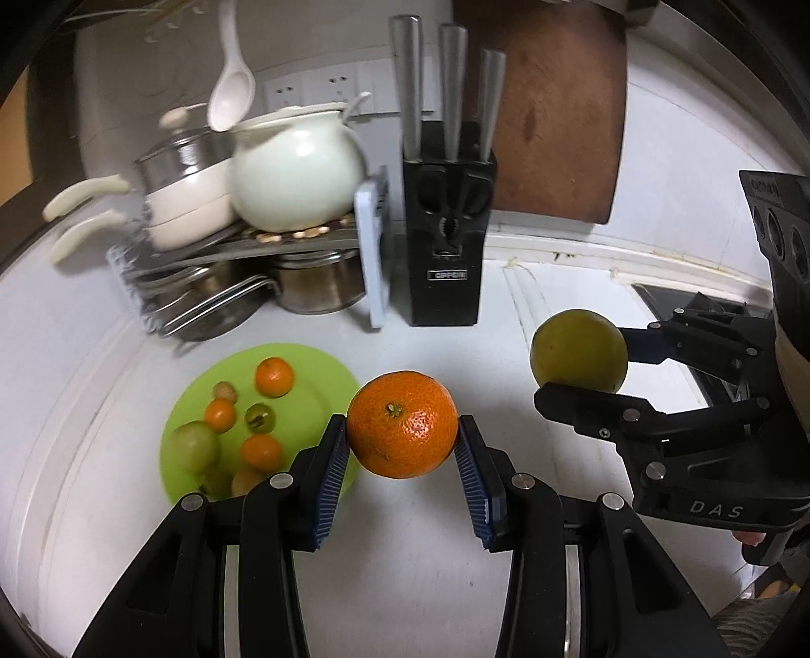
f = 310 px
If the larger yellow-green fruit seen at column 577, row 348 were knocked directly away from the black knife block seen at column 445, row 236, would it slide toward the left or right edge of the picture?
right
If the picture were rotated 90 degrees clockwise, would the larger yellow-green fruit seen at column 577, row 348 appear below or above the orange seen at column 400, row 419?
below
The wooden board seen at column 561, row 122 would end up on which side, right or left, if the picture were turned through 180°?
left
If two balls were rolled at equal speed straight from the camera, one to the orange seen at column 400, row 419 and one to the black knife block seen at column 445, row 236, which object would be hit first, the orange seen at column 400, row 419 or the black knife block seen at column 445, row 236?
the orange
